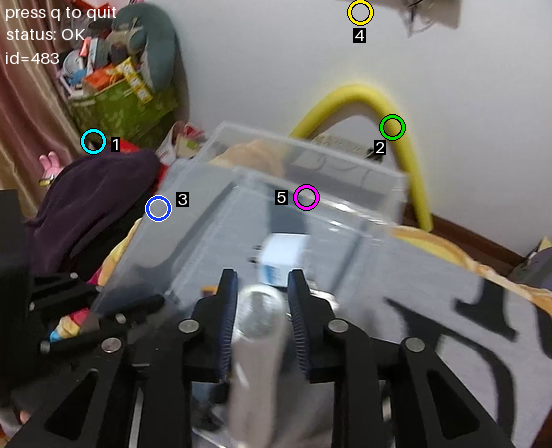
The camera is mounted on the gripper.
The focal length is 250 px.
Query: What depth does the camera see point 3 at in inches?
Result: 10.3 inches
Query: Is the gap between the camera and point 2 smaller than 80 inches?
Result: Yes
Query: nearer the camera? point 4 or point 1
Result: Point 4
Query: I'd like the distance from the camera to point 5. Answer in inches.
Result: 9.9 inches
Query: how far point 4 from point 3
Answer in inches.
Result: 33.4 inches
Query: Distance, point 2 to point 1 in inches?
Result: 60.9 inches
